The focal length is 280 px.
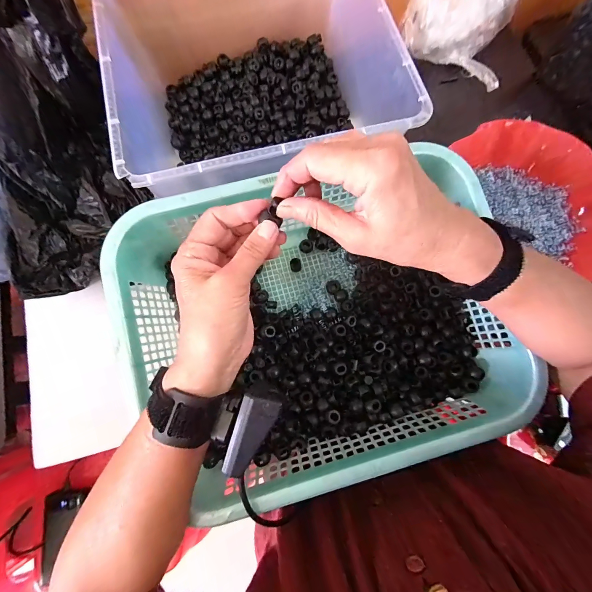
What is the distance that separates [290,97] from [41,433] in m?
0.55

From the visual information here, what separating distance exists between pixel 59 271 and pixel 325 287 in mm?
334

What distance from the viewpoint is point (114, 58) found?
28.8cm

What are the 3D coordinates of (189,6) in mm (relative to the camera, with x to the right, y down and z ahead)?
(-144, -392, 382)

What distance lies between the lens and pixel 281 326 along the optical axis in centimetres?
34.2

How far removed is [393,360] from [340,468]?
5.07 inches

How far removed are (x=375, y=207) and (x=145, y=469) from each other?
237mm

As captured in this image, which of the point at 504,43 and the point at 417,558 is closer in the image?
the point at 417,558

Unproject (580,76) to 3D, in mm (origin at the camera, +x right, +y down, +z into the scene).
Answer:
(442, -342, 440)

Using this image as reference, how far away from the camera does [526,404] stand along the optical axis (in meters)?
0.26

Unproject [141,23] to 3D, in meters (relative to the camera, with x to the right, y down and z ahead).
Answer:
(-0.200, -0.352, 0.365)

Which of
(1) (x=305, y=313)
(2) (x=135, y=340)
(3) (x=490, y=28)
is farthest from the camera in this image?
(3) (x=490, y=28)

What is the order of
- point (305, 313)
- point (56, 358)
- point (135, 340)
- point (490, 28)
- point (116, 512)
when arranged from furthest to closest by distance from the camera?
1. point (490, 28)
2. point (56, 358)
3. point (305, 313)
4. point (135, 340)
5. point (116, 512)

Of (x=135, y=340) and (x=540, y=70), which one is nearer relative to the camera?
(x=135, y=340)

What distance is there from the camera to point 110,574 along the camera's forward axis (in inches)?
7.68

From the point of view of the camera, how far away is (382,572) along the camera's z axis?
21.8cm

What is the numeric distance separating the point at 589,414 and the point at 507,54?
62.8 centimetres

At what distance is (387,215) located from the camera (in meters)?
0.17

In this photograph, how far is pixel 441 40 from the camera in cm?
42.9

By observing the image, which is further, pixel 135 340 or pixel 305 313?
pixel 305 313

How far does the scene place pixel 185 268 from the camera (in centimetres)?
20.5

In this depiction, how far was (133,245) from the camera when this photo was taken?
0.936ft

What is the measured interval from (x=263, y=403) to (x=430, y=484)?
193 millimetres
